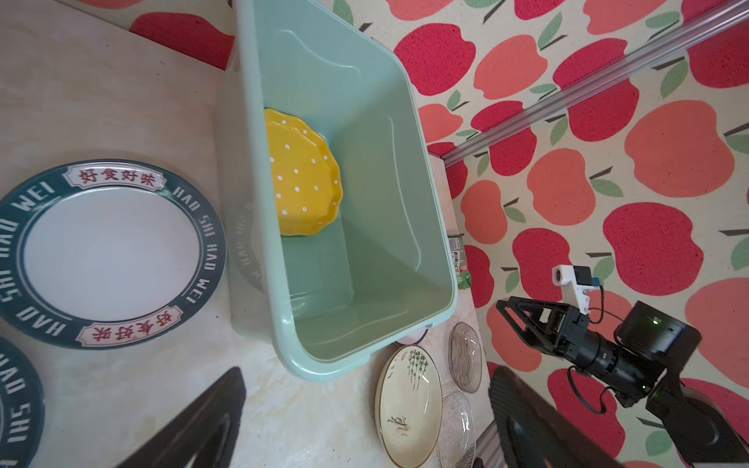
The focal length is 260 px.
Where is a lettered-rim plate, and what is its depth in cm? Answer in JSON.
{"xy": [92, 337], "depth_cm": 23.9}
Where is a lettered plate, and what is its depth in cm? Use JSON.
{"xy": [113, 239], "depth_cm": 27.3}
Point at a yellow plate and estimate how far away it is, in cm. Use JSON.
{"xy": [308, 189], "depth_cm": 44.2}
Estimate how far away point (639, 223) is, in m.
0.573
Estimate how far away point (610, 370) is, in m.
0.377
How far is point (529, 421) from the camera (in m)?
0.073
